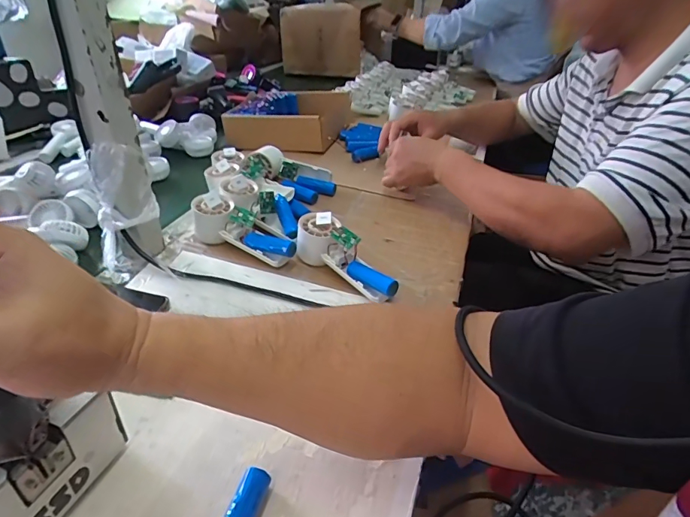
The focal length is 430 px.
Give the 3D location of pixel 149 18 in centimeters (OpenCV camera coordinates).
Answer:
(-71.1, -87.2, 157.8)

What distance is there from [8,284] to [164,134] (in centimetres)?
79.7

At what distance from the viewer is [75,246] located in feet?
1.946

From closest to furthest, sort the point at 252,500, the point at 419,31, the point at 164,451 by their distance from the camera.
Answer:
the point at 252,500
the point at 164,451
the point at 419,31

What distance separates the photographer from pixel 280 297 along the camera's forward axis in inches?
20.86

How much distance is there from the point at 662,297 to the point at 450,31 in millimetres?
1362

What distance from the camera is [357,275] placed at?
54.0 centimetres

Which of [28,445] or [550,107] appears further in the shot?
[550,107]

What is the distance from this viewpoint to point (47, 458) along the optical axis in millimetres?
291

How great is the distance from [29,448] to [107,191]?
323mm

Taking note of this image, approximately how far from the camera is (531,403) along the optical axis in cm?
23.1

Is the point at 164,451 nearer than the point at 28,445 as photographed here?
No

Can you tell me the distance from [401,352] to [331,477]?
0.143m

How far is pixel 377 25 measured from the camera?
5.135 ft

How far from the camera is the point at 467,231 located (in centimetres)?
68.3

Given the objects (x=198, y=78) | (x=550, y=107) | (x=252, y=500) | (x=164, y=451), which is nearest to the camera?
(x=252, y=500)

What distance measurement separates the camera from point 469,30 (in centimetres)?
137.0

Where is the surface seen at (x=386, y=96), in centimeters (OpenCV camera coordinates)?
(12.3, -48.0, 128.7)

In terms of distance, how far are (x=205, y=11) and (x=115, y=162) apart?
1.293 meters

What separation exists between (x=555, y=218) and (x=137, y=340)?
0.495 metres

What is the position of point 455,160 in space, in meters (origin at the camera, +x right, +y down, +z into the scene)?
(0.172, -0.153, 0.679)

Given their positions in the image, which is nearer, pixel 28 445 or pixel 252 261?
pixel 28 445

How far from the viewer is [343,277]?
554 millimetres
